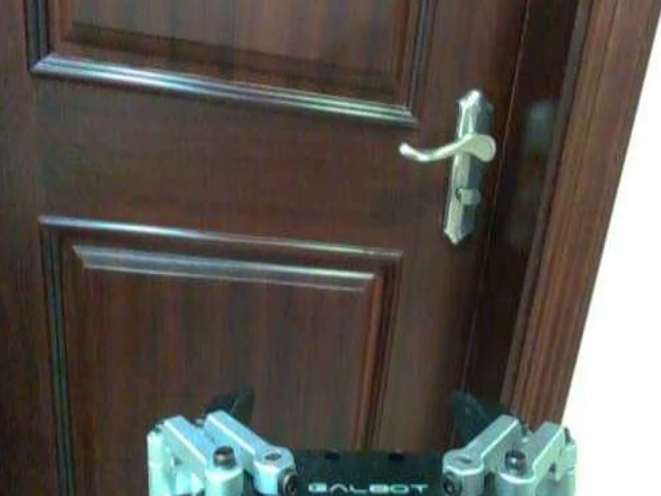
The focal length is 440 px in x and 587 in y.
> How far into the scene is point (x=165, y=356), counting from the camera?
around 56.7 cm
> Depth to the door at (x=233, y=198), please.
around 53.2 cm
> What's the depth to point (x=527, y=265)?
around 50.0 cm
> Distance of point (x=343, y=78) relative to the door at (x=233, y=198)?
around 17.1 cm
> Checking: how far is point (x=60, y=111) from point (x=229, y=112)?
around 18.5 cm
